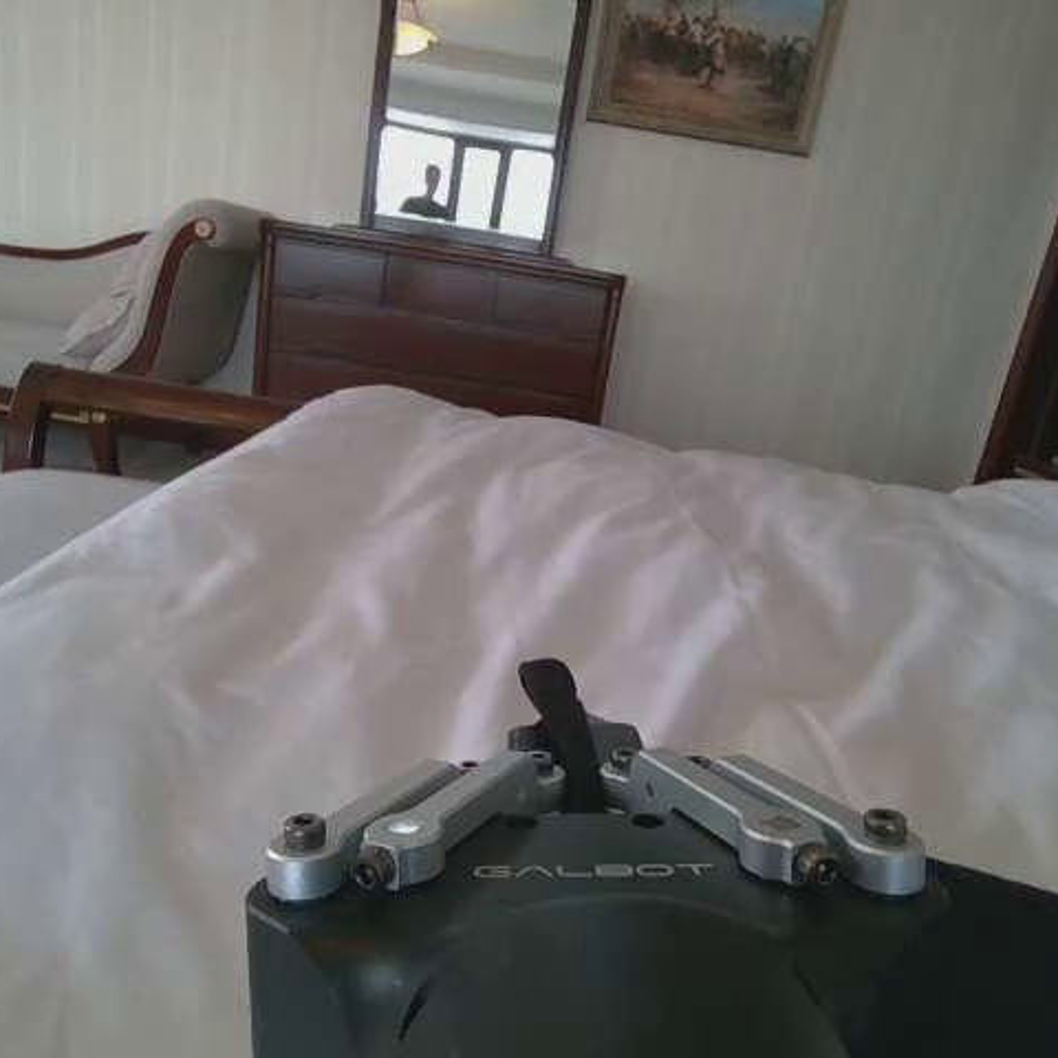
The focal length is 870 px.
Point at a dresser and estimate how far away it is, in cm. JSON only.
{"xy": [499, 331], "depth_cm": 281.2}
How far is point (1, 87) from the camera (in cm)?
303.9
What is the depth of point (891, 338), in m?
3.307
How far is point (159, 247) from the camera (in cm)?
250.7
